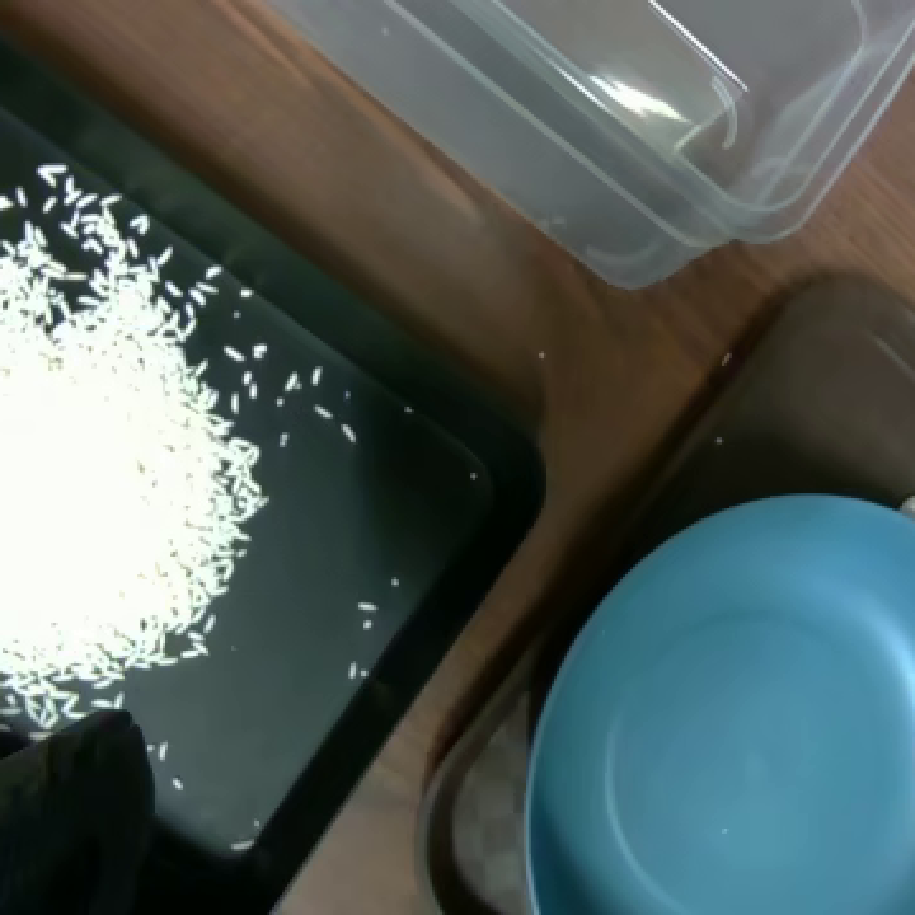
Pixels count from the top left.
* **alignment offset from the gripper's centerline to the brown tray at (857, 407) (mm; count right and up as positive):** 137, -62
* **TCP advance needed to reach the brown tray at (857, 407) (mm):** 252
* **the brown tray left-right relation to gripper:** right
